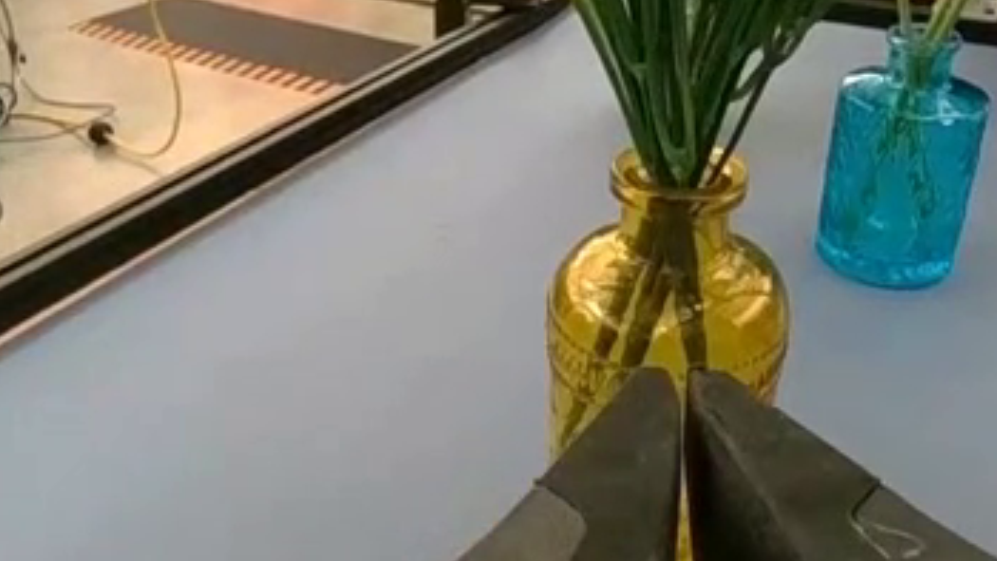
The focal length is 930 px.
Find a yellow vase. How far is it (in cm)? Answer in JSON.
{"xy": [667, 291], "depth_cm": 21.3}
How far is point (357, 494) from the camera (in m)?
0.301
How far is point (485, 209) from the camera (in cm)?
46.3
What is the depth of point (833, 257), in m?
0.415
